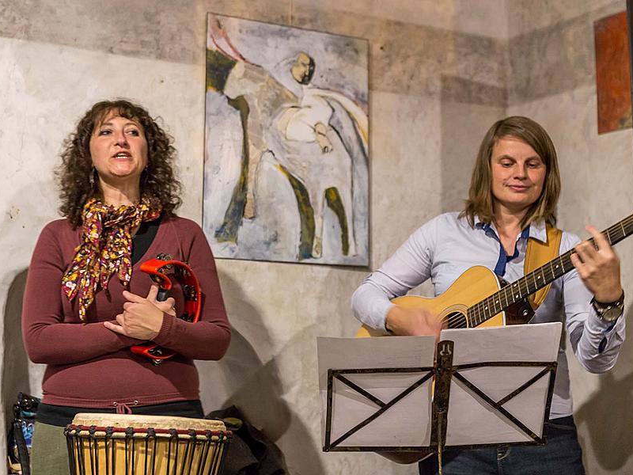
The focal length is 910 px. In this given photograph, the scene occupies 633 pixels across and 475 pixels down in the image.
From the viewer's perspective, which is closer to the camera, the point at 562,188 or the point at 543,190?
the point at 543,190

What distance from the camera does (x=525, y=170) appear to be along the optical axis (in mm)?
2973

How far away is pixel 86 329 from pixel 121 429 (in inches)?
17.6

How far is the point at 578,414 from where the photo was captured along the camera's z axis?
13.3 feet

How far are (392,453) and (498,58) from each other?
8.64 feet

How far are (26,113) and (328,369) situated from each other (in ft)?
6.30

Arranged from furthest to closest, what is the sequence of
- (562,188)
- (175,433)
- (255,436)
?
(562,188)
(255,436)
(175,433)

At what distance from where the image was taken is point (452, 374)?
7.75 feet

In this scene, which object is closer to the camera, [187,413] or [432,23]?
[187,413]

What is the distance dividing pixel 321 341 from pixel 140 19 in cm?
211

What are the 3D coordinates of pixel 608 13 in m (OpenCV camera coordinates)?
(1.32, -1.01, 4.14)

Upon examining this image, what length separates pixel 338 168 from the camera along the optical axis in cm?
419

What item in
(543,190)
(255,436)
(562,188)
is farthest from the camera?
(562,188)

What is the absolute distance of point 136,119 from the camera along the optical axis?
3216mm

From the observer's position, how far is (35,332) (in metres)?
2.85

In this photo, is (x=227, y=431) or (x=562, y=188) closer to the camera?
(x=227, y=431)

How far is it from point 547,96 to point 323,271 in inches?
56.1

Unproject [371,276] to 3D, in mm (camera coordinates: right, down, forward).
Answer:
(194, 138, 3220)

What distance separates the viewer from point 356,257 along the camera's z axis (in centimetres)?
418

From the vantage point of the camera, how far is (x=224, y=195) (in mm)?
3938

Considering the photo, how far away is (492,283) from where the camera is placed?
2.80 m

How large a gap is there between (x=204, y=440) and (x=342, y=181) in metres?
1.86

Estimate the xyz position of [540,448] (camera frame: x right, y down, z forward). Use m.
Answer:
(0.66, 0.62, 2.70)
